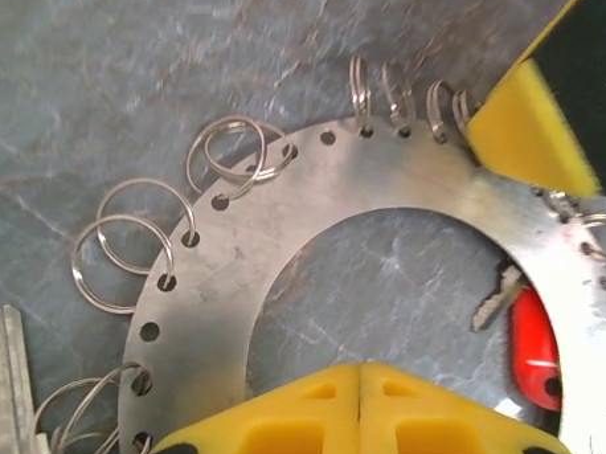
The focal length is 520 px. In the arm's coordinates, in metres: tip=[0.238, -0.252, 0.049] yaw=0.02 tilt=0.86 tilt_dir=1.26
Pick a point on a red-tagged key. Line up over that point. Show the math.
Red-tagged key: pixel (536, 371)
Going straight down, the gripper lands at: (304, 389)
Offset right in the image ≈ 0.064 m
Offset up in the image ≈ 0.004 m
Image right, in the arm's axes = (cos(yaw), sin(yaw)) = (cos(0.02), sin(0.02)) = (1.000, 0.020)
Image up, in the arm's axes = (-sin(yaw), cos(yaw)) = (-0.020, 1.000)
Move = offset right · image right + offset up · image up = 0.064 · (1.000, 0.020) + 0.004 · (-0.020, 1.000) = (0.064, 0.005) m
Goal = tip + move = (0.238, -0.252) + (0.064, 0.005) = (0.302, -0.247) m
Length of the move = √(0.064² + 0.005²) = 0.064 m
Already lined up (within 0.02 m)? 0.064 ≥ 0.02, so no
